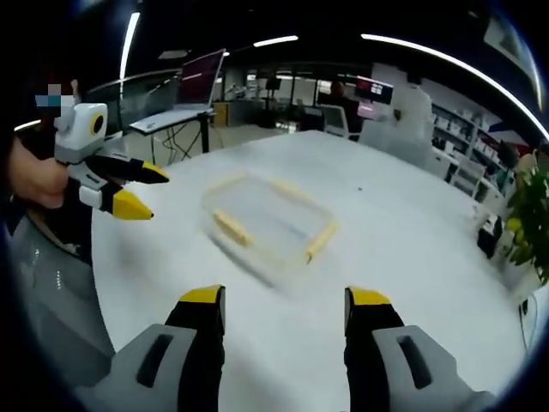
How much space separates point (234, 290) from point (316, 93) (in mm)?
5692

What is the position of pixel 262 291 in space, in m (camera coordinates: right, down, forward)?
(-0.025, 0.102, 0.208)

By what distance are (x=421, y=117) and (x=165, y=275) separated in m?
2.588

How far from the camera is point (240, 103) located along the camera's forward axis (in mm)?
4483

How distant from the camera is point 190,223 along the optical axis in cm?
29.5

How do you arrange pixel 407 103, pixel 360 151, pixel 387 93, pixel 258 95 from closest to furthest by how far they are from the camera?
pixel 360 151 < pixel 407 103 < pixel 387 93 < pixel 258 95

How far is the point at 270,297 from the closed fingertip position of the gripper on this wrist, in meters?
0.095

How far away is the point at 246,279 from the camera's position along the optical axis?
22.0cm

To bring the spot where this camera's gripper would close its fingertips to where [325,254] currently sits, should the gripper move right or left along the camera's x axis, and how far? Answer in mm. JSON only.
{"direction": "right", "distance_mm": 55}

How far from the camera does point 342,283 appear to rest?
0.732 ft

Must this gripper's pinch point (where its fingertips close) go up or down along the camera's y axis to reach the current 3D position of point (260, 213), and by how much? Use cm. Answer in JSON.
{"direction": "up", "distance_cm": 4.7}

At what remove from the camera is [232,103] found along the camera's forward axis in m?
4.385

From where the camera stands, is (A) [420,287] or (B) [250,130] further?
(B) [250,130]

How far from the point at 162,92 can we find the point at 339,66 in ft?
17.114

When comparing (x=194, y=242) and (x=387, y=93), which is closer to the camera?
(x=194, y=242)

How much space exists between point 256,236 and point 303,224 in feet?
0.285

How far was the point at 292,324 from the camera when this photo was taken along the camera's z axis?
0.576 feet

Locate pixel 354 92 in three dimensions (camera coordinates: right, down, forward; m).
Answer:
(1.254, -2.018, 2.494)

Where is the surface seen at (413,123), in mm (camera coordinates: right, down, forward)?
(1624, -1065, 1638)

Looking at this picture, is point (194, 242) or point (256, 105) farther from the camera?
point (256, 105)

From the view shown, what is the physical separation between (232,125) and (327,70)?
130.52 inches

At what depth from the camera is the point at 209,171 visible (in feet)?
1.549

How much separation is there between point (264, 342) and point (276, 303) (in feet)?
0.173

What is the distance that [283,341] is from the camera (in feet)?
0.518

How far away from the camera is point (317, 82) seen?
173.17 inches

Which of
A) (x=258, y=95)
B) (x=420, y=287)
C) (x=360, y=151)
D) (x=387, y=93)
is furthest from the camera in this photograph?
(x=258, y=95)

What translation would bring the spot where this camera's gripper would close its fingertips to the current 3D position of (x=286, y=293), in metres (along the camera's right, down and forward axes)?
(-0.006, 0.050, 0.080)
